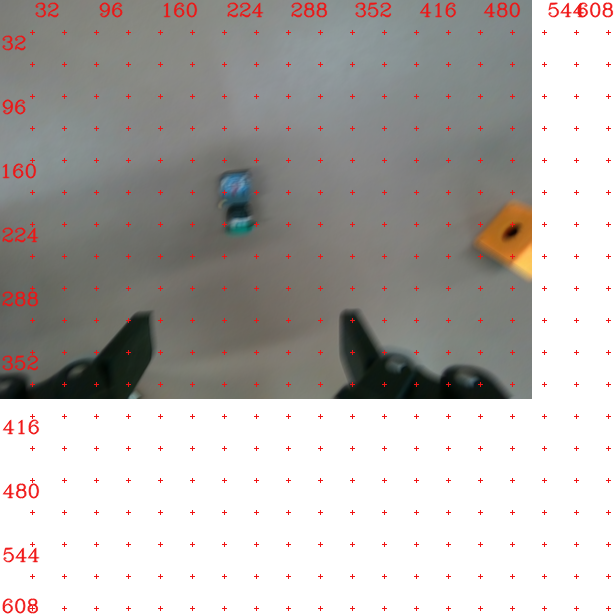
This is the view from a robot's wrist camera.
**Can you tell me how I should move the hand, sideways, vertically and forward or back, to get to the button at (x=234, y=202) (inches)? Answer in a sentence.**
Move 1.1in left, 1.2in up and 9.8in forward.

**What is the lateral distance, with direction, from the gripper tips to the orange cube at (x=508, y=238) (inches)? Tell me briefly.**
12.8in right to line up with the orange cube at (x=508, y=238).

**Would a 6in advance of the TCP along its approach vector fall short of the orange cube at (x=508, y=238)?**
yes

